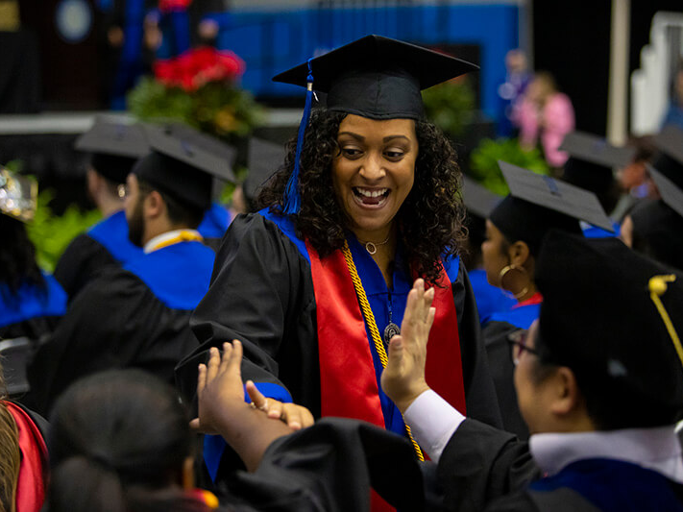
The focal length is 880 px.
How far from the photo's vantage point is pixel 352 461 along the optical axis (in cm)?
161

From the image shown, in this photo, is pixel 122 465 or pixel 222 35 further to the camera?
pixel 222 35

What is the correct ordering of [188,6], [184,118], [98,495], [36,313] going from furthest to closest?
[188,6] → [184,118] → [36,313] → [98,495]

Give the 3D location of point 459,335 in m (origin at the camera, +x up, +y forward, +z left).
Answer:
(-0.22, 2.47, -0.33)

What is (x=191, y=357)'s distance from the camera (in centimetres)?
206

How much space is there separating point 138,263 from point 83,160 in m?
5.83

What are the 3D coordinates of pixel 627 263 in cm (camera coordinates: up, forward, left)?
(-1, 161, -52)

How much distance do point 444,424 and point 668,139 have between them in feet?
14.0

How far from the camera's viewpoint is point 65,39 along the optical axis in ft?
44.5

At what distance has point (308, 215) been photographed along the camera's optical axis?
2319mm

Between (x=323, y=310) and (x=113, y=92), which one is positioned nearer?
(x=323, y=310)

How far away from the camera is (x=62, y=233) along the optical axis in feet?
26.1

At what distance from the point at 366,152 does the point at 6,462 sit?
3.81 feet

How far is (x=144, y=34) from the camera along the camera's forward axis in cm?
1306

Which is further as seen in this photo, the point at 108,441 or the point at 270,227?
the point at 270,227

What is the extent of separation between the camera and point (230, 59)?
8713 millimetres

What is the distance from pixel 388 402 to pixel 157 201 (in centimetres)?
215

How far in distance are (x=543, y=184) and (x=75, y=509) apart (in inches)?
95.6

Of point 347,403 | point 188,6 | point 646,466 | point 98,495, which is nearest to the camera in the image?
point 98,495

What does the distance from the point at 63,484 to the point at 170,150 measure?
3.04 meters

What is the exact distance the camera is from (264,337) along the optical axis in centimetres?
209

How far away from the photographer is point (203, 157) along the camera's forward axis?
428 centimetres

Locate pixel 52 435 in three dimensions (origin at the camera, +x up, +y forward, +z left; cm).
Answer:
(-27, 134, 44)
